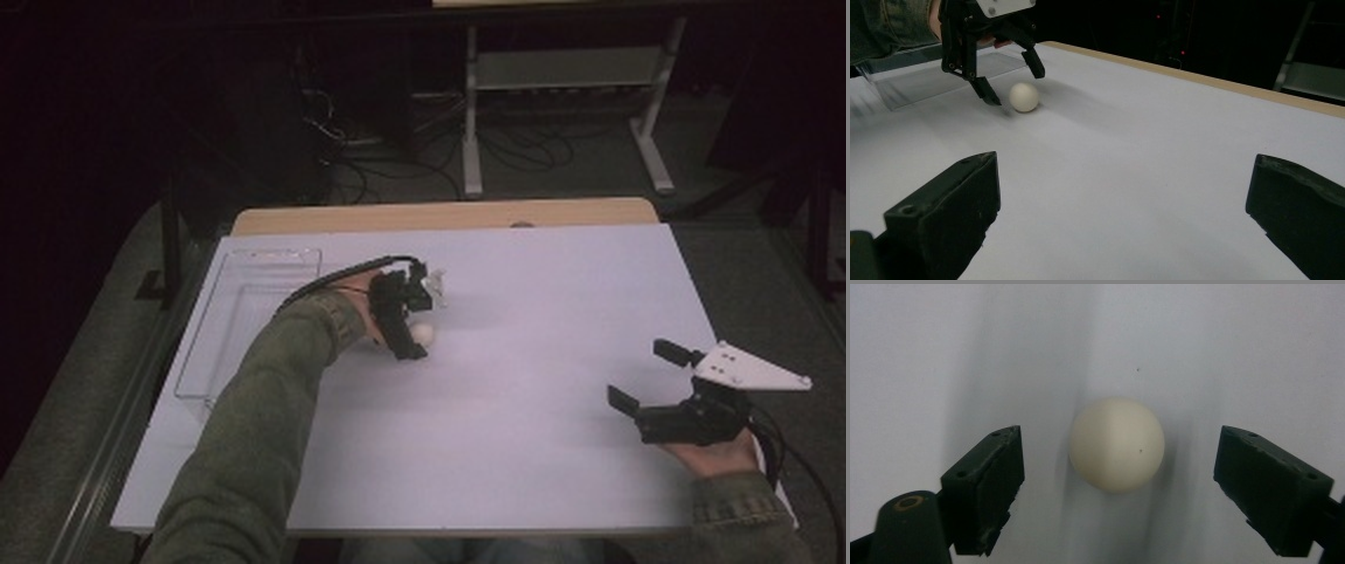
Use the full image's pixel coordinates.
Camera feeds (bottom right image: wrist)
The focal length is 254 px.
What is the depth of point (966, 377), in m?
0.14
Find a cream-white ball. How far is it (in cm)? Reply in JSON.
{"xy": [1116, 444], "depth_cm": 9.3}
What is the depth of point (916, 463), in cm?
15.1
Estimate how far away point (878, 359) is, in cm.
15.5
